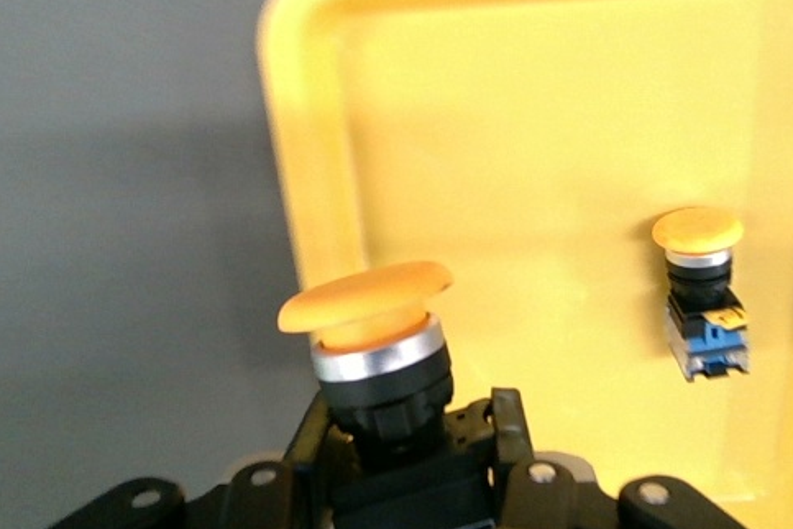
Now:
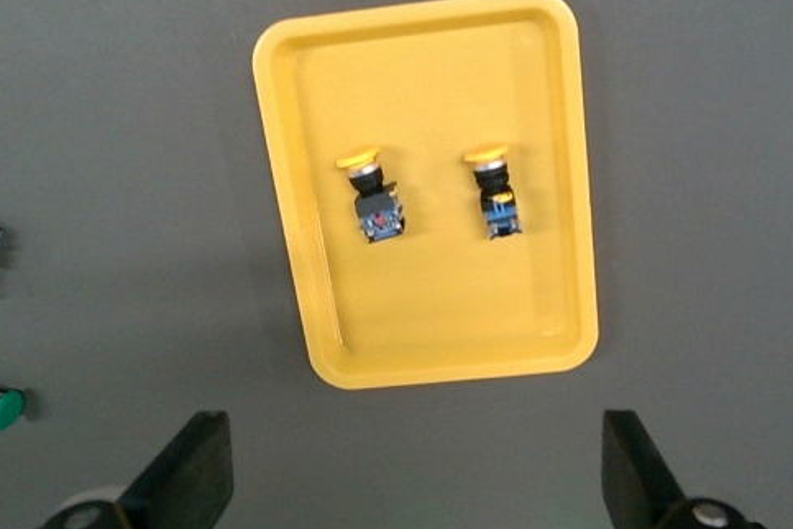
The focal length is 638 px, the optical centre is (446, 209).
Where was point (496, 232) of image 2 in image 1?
[699, 368]
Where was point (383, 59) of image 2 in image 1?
[513, 42]
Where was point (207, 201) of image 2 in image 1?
[177, 274]
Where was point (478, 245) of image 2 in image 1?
[644, 368]
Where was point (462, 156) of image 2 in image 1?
[643, 228]
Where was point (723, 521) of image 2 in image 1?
on the gripper
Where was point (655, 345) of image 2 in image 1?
out of view
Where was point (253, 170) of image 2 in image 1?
[258, 227]
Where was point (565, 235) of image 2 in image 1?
out of view
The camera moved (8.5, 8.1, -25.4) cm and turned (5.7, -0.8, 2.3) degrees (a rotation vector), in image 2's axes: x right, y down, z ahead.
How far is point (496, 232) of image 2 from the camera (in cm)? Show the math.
Match in image 1: (699, 368)
Lens distortion: small
Corrected for the turn = (699, 368) rotated by (-5.7, 0.8, -2.3) degrees = (725, 428)
Shift in x = 725 − 496 = 229 px
Pixels from centre = 725 − 446 = 279 px
Depth = (focal length × move right − pixels from centre × move ahead) / shift = (638 × 8.5 − 279 × (-25.4)) / 229 = (5423 − (-7086.6)) / 229 = 12509.6 / 229 = 54.6 cm
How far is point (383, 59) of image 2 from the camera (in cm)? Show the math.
Match in image 1: (513, 42)
Lens distortion: small
Corrected for the turn = (513, 42) rotated by (-5.7, 0.8, -2.3) degrees = (515, 105)
Shift in x = 515 − 383 = 132 px
Pixels from centre = 515 − 446 = 69 px
Depth = (focal length × move right − pixels from centre × move ahead) / shift = (638 × 8.5 − 69 × (-25.4)) / 132 = (5423 − (-1752.6)) / 132 = 7175.6 / 132 = 54.4 cm
